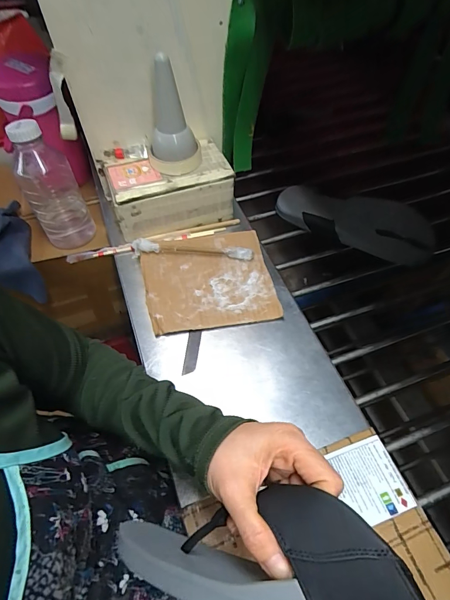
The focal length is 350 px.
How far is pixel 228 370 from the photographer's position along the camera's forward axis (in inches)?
18.10

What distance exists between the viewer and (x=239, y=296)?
516 mm

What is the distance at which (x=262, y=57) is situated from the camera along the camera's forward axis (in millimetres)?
552

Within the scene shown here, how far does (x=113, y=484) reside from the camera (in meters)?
0.38

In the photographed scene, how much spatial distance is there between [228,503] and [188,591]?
49 millimetres

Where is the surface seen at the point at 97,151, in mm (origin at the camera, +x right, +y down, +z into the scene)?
(-209, -244, 577)

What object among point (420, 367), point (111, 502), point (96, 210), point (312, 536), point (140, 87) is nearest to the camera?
point (312, 536)

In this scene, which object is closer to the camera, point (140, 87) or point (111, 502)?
point (111, 502)

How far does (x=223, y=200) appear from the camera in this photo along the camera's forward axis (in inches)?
22.96

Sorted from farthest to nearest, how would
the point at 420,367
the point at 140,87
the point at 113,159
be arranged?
1. the point at 420,367
2. the point at 113,159
3. the point at 140,87

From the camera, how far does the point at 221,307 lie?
0.51 m

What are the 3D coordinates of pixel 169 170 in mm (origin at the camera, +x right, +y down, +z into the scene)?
(-86, -201, 543)

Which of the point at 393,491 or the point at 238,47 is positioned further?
the point at 238,47

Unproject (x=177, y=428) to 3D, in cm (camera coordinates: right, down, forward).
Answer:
(-3.7, 9.9, 27.2)

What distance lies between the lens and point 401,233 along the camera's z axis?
1.902 ft

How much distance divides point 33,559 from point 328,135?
3.065 feet

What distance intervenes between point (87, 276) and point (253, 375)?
0.47m

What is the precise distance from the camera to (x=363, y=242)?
607 millimetres

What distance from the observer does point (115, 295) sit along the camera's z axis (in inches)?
33.06

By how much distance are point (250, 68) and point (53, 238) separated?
46.5cm

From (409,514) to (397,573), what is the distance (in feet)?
0.76

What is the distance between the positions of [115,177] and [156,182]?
0.07 metres

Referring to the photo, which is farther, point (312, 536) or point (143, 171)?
point (143, 171)
